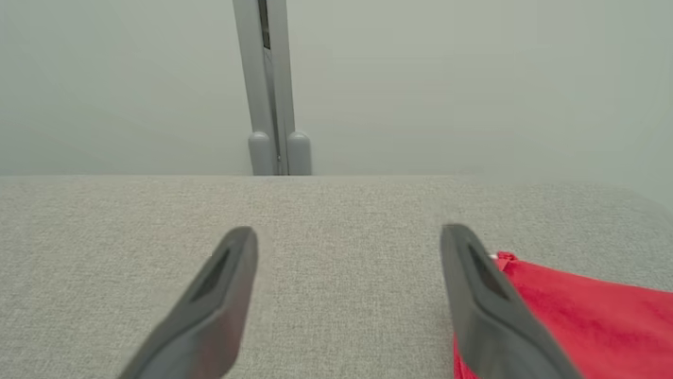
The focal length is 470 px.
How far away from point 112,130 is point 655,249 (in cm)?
82.3

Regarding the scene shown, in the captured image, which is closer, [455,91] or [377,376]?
[377,376]

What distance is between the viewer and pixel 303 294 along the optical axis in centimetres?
33.2

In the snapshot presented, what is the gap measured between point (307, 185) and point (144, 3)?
18.21 inches

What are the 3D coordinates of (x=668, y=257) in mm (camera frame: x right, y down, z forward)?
(277, 57, 385)

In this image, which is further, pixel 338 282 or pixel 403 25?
pixel 403 25

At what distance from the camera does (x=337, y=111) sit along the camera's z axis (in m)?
0.802

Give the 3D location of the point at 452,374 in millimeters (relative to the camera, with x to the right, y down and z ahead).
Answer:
(71, 113, 282)

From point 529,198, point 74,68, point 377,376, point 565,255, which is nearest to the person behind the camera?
point 377,376

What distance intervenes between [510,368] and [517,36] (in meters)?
0.721

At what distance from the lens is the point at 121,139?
2.782ft

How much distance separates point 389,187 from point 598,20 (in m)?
0.460

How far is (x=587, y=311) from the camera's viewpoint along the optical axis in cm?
28.2

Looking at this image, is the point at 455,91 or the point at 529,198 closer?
the point at 529,198

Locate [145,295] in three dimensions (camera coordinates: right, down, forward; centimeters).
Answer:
(-13.7, 7.6, 33.0)

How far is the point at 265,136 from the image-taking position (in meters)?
0.838

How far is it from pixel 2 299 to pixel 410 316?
0.957 ft

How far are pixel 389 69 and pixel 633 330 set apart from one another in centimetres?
55.7

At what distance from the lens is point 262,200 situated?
43.9 cm

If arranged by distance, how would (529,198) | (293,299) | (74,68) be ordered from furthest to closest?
1. (74,68)
2. (529,198)
3. (293,299)

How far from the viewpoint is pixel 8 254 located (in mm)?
369

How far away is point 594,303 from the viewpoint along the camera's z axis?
28.6cm

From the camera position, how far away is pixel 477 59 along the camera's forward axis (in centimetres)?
72.8
